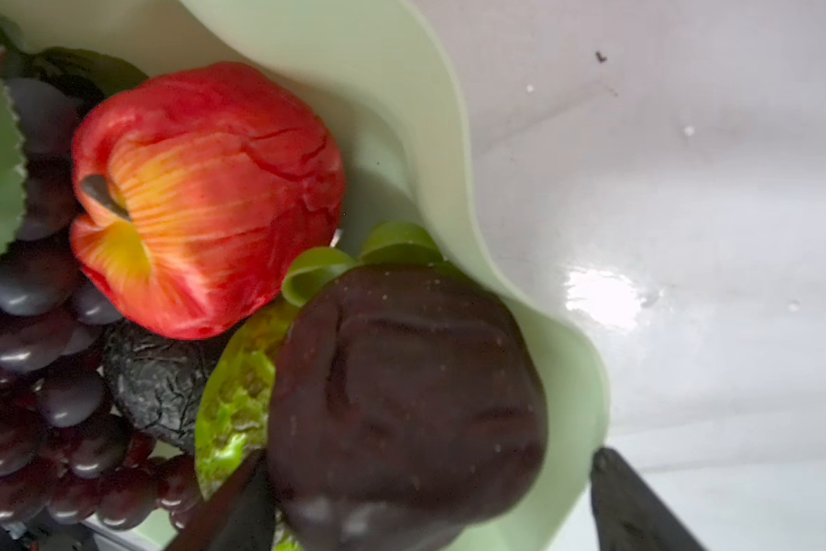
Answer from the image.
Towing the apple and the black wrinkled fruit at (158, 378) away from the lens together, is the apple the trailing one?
yes
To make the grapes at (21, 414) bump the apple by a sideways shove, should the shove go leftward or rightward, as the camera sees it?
rightward
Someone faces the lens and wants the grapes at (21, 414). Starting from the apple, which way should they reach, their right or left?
right
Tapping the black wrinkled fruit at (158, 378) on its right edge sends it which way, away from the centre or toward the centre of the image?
away from the centre
